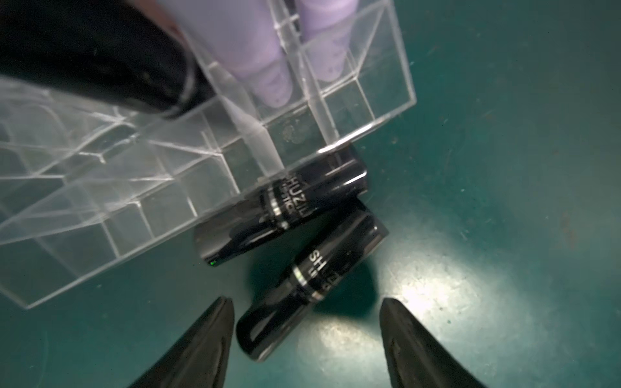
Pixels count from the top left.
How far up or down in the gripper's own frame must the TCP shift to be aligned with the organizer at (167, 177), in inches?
up by 1.8
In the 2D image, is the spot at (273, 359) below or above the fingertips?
below
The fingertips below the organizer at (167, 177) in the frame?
yes
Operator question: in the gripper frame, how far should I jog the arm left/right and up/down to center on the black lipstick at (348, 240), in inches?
right by 0.7; up by 1.2
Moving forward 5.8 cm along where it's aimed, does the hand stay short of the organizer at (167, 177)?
no
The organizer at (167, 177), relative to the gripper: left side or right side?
left
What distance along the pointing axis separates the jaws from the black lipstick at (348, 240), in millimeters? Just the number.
7
